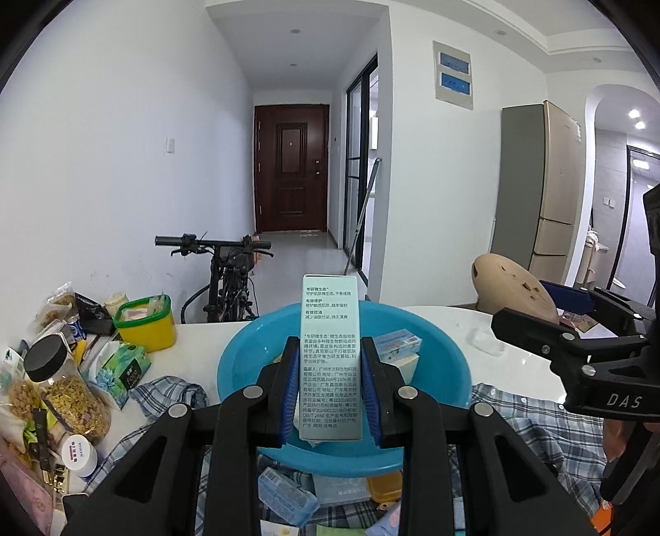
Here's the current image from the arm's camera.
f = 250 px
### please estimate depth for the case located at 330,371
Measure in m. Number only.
0.109

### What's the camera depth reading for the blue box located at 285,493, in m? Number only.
0.200

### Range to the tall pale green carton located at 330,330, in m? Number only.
0.116

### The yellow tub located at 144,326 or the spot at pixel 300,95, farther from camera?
spot at pixel 300,95

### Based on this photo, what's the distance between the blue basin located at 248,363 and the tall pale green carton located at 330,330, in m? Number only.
0.285

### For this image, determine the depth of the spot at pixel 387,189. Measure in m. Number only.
1.563

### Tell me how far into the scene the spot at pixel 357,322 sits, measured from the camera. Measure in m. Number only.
0.118

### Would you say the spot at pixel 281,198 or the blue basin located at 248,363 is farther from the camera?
spot at pixel 281,198

